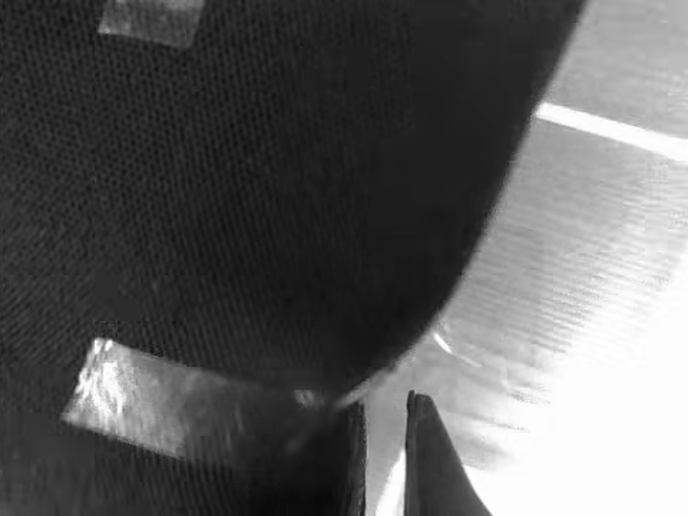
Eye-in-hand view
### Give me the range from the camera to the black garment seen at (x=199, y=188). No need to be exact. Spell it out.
Five inches

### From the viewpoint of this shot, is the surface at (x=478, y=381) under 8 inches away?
Yes

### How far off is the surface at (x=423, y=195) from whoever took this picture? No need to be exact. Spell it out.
Five inches

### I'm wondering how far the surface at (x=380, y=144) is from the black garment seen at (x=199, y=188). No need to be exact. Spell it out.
Two inches

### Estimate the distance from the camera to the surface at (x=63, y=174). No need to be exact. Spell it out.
Five inches

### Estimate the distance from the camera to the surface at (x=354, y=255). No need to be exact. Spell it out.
Five inches

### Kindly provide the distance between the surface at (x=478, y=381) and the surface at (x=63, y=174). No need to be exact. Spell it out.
Five inches

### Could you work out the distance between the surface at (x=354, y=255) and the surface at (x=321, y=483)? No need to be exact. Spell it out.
Three inches

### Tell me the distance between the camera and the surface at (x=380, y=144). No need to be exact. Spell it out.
Five inches

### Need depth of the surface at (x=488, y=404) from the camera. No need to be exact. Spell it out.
Five inches

